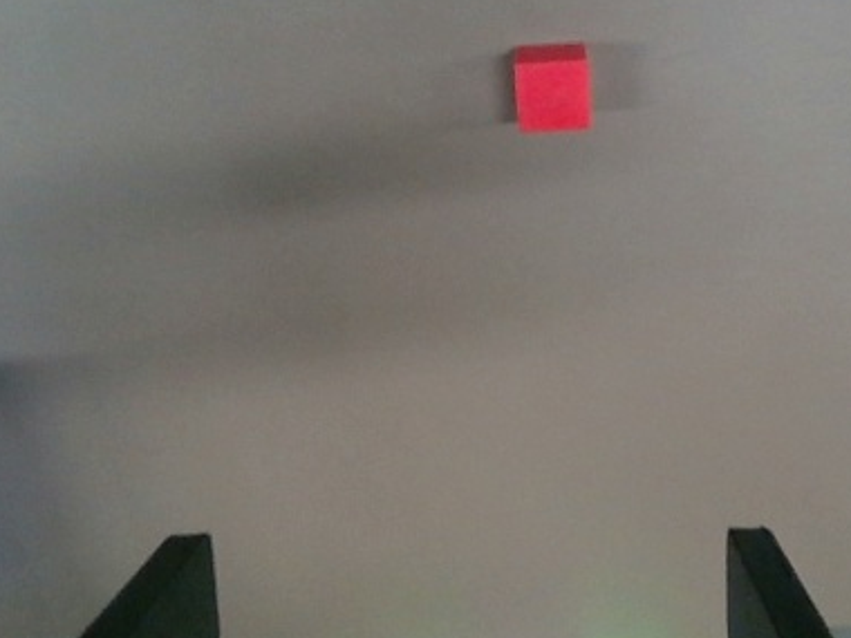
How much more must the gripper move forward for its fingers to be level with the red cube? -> 27.8cm
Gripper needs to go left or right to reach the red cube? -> Right
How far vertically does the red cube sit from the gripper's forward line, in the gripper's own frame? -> Up by 9.4cm
